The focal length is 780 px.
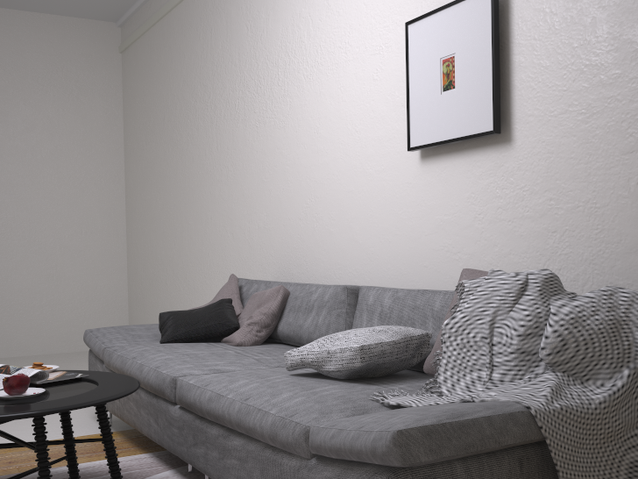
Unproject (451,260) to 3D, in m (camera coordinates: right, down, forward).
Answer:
(0.57, 0.09, 3.35)

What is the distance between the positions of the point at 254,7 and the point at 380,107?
65.7 inches

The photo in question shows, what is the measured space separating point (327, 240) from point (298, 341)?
0.74 m

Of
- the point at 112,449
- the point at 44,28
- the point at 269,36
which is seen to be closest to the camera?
the point at 112,449

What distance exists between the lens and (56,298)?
291 inches

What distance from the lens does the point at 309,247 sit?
4.46m

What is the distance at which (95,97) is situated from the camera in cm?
764

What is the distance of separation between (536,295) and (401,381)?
0.59 metres

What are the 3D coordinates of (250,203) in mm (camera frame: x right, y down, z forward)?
(-456, -240, 5162)

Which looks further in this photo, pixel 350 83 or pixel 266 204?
pixel 266 204

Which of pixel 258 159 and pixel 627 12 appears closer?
pixel 627 12

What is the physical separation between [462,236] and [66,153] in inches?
206

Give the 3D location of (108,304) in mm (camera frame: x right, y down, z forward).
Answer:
(-2074, 644, 7642)

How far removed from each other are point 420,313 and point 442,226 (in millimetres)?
559

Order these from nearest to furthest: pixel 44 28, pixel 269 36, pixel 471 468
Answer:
pixel 471 468 → pixel 269 36 → pixel 44 28

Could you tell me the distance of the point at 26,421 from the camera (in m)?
4.32

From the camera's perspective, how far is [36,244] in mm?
7330

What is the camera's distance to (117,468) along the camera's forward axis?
109 inches

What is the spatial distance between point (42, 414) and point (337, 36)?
2.61m

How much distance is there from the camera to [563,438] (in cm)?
195

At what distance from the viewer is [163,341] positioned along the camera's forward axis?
3859 mm

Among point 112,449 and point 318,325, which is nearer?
point 112,449

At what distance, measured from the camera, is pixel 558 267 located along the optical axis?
2.82 metres
